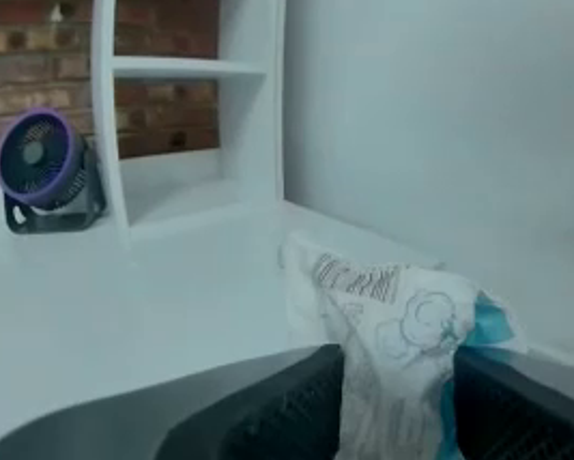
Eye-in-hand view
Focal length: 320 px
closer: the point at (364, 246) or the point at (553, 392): the point at (553, 392)
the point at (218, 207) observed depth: 607 mm
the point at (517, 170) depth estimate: 424 mm
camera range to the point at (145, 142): 769 mm
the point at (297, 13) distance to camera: 734 mm
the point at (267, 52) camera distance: 547 mm
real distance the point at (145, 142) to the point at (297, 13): 488 mm
